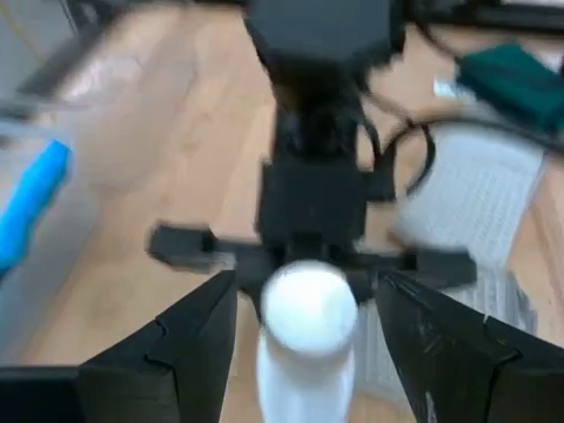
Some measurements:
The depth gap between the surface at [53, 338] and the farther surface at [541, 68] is 19.0 centimetres.
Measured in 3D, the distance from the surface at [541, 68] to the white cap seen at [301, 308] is 48.3 centimetres.
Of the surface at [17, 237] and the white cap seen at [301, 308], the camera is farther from the surface at [17, 237].
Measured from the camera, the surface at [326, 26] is 16.0 centimetres away.
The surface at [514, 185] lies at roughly 35.7 centimetres from the camera.
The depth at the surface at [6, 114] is 29.3 centimetres.
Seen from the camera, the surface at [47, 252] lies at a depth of 27.2 centimetres.
